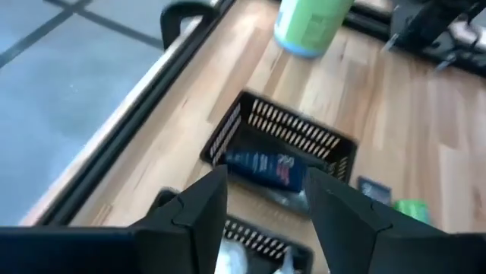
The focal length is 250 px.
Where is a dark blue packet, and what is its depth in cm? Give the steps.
Position in the image: (276, 170)
Opposite edges: (261, 185), (267, 153)
Size in the image = √((267 - 261)² + (185 - 153)²) = 33 px
Real size ≈ 3.9 cm
Distance from the camera = focal length × real size / size in the image = 250 × 3.9 / 33 = 29.5 cm
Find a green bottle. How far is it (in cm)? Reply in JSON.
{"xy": [311, 18], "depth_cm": 37.2}
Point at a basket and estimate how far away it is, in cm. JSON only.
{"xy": [260, 126], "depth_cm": 33.7}
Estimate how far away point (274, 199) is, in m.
0.295
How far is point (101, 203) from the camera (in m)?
0.269
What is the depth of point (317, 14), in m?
0.365
